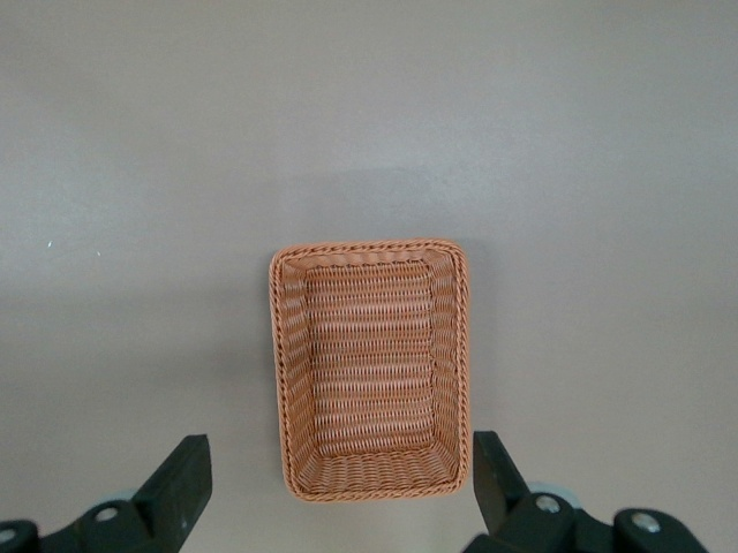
(1) Does the direction the gripper faces take it within 2.3 centimeters of the basket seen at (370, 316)?
Options: Yes | No
Solution: No
